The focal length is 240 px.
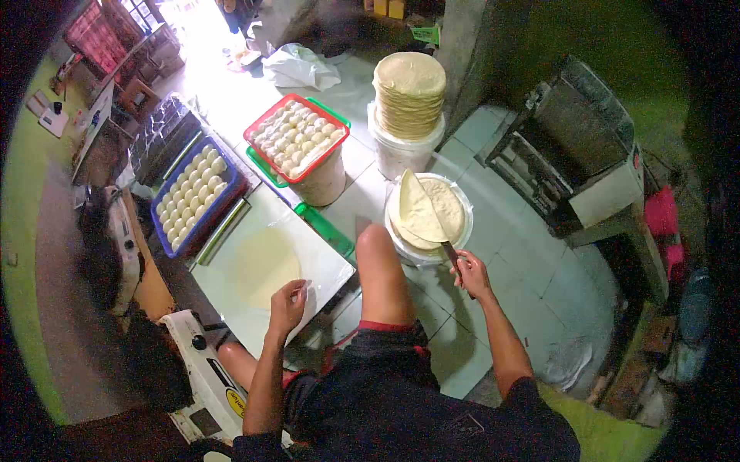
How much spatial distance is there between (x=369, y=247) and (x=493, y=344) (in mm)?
370

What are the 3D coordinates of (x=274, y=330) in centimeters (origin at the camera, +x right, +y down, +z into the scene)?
(-17.4, 19.4, 41.3)

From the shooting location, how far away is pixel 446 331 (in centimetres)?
97.1

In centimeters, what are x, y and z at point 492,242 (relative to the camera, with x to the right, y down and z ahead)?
(61.2, 5.1, 100.3)

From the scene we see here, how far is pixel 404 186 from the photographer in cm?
64.9

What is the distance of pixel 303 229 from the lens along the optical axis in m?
0.61

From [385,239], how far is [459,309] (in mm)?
665

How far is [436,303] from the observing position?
1.00 meters

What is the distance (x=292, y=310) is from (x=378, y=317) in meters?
0.20

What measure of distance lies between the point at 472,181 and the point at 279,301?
1.06 meters

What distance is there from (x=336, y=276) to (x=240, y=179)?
39.2cm

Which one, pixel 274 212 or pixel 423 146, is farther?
pixel 423 146

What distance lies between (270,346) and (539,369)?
4.065 feet

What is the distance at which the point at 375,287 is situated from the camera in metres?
0.54

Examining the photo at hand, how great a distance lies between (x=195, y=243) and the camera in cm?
56.6

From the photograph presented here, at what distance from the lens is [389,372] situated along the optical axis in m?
0.49

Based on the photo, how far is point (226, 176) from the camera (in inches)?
23.70

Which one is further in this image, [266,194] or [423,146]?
[423,146]

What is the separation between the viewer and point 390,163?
1.01m

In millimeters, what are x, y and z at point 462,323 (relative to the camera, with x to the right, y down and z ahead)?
(463, 432, 979)
